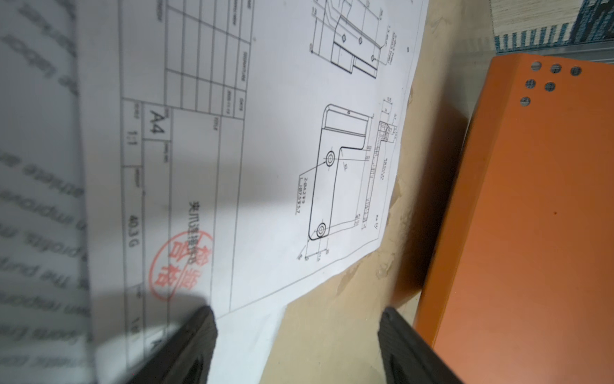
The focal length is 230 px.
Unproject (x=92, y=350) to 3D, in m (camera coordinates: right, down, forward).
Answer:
(-0.059, 0.041, 0.063)

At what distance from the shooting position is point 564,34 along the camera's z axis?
0.46 metres

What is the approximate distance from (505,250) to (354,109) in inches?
7.89

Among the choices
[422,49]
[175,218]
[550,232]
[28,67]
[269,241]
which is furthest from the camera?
[550,232]

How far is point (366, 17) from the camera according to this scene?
0.405 ft

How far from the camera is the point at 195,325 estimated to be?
3.18 inches

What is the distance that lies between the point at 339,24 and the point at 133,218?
0.11m

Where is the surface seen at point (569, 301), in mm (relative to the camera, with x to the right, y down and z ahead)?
(225, 88, 213)

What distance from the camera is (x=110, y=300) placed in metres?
0.06

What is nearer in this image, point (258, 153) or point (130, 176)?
point (130, 176)

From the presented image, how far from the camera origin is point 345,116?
128mm

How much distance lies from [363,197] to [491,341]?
197mm

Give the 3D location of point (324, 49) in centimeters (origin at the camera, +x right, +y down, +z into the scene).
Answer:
(0.7, -6.0, 10.5)

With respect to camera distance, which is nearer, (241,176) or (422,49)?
(241,176)

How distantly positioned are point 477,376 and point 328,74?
11.48 inches

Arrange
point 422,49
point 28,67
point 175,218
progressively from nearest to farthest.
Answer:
point 28,67 < point 175,218 < point 422,49

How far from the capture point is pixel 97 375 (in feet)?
0.21

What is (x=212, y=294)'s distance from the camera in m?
0.09

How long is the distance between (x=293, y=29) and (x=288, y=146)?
0.139 ft

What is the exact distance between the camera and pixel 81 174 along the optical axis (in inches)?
2.13

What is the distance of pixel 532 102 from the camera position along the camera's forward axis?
0.21 metres

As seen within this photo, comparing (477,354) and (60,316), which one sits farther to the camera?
(477,354)
